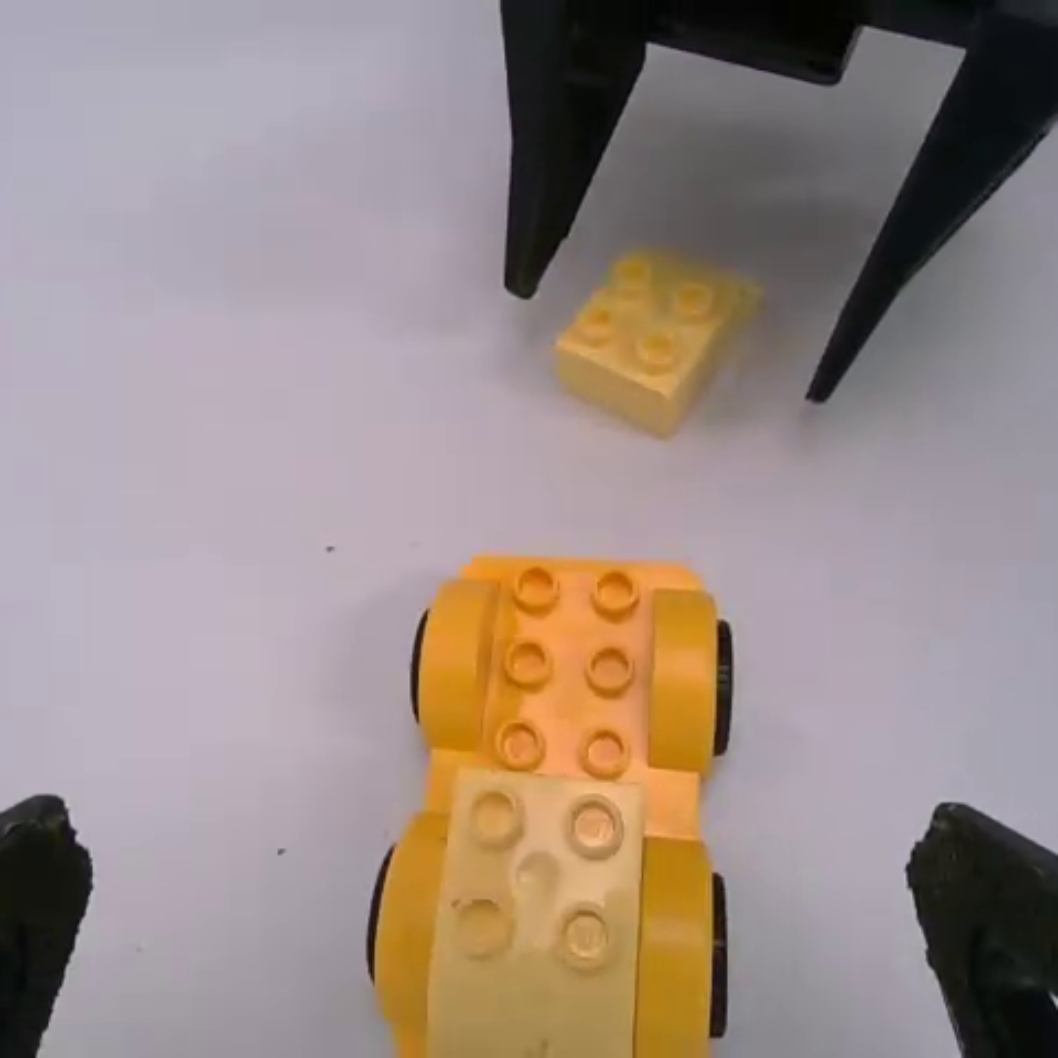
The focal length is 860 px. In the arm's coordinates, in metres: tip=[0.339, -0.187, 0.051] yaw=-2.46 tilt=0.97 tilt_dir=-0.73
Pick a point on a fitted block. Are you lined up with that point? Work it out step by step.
Fitted block: at (541, 979)
Where the gripper would land if lowered straight down: (559, 893)
Error right in the image: about -0.004 m
Error up in the image: about -0.012 m
Image right, in the arm's axes = (cos(yaw), sin(yaw)) = (cos(-2.46), sin(-2.46)) = (-0.777, -0.630)
Image up, in the arm's axes = (-sin(yaw), cos(yaw)) = (0.630, -0.777)
Move = error right * image right + error up * image up = -0.004 * (-0.777, -0.630) + (-0.012) * (0.630, -0.777) = (-0.004, 0.012) m
Goal = tip + move = (0.339, -0.187) + (-0.004, 0.012) = (0.335, -0.175) m
Distance to move = sqrt((-0.004)^2 + 0.012^2) = 0.013 m
Lined up (within 0.02 m)? 0.013 < 0.02, so yes
